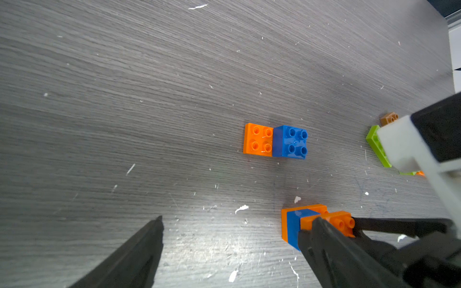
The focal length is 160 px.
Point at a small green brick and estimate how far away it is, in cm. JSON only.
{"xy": [372, 138], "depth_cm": 26.0}
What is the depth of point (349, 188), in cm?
24.0
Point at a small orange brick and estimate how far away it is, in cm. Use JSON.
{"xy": [258, 134], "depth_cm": 18.2}
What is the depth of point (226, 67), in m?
0.187
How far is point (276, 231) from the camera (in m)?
0.187
